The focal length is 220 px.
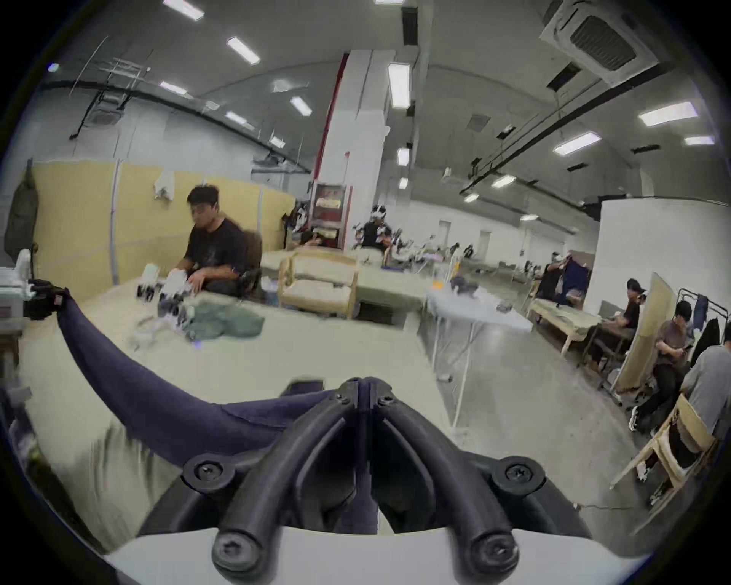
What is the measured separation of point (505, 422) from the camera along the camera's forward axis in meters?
1.09

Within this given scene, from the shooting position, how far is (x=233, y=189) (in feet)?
6.64

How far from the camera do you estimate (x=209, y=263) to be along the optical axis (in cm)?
119.2

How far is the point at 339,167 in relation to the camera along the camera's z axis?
11.975 ft

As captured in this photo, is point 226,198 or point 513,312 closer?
point 513,312

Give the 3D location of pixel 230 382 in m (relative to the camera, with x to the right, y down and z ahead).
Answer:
(-0.384, 0.253, 0.505)

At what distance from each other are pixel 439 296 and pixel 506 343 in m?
2.14

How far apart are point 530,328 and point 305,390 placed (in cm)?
88.2

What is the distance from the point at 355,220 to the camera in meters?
3.94

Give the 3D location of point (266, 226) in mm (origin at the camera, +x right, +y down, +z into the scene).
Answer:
(-1425, -952, 2810)

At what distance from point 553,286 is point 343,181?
14.396ft

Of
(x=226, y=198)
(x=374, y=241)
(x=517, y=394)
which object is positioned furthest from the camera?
(x=374, y=241)

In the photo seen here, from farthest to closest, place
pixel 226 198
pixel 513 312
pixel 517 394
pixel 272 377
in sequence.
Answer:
1. pixel 226 198
2. pixel 517 394
3. pixel 513 312
4. pixel 272 377

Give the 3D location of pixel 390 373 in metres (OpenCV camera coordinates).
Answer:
(0.083, 0.272, 0.698)

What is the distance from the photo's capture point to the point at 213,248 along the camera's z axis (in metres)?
1.18

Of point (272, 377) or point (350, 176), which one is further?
point (350, 176)

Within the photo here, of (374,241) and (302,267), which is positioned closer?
(302,267)

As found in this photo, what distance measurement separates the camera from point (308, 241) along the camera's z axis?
10.435 feet

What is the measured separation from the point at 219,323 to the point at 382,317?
5.310 ft

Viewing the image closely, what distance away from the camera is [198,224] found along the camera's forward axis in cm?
106.1

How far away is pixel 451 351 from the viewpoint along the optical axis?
2.12m

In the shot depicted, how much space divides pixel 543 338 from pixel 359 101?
5402 millimetres

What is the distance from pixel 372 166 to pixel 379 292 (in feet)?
9.88
